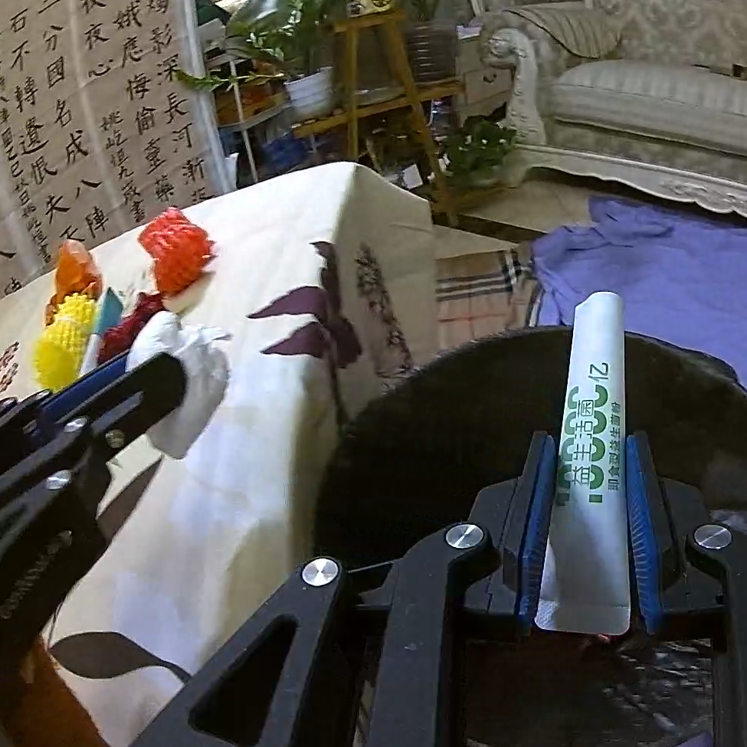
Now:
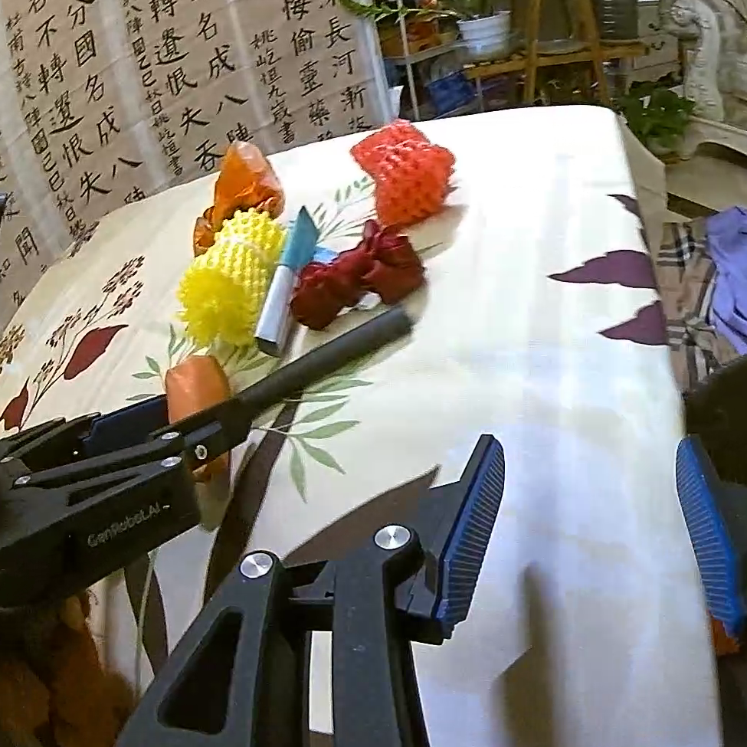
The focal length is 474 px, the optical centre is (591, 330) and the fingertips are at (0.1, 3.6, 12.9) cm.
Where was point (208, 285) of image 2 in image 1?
[49, 354]
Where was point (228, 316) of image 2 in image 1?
[63, 375]
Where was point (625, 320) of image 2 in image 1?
[282, 340]
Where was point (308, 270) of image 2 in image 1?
[107, 335]
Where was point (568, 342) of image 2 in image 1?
[243, 362]
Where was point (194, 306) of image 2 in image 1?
[44, 371]
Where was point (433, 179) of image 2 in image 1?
[187, 254]
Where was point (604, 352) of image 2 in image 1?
[260, 365]
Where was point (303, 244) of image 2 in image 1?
[108, 316]
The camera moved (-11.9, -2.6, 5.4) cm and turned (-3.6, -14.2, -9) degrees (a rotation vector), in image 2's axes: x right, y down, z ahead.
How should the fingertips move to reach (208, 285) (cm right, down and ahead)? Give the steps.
In image 1: (49, 354)
Lens distortion: too large to triangulate
Depth ≈ 16.6 cm
Right of the camera ≈ -17.9 cm
Down from the camera ≈ -2.1 cm
From the fingertips = (right, down, depth) - fingertips = (-17.9, -2.1, 16.6) - (0.1, 3.6, 12.9) = (-18.0, -5.7, 3.7) cm
Would the fingertips close on that exact spot? no
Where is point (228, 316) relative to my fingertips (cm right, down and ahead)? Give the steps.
In image 1: (63, 375)
Lens distortion: too large to triangulate
Depth ≈ 17.4 cm
Right of the camera ≈ -17.0 cm
Down from the camera ≈ -0.7 cm
From the fingertips = (right, down, depth) - fingertips = (-17.0, -0.7, 17.4) - (0.1, 3.6, 12.9) = (-17.1, -4.3, 4.5) cm
Would the fingertips close on that exact spot? no
